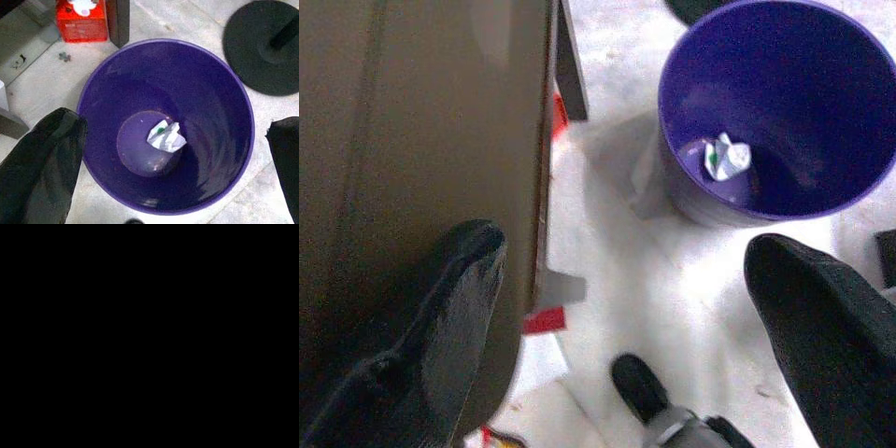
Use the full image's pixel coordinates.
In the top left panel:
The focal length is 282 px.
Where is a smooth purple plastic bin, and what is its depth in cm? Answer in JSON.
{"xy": [230, 156], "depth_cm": 46.7}
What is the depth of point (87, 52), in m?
0.724
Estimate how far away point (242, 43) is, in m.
0.761
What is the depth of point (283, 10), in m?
0.791
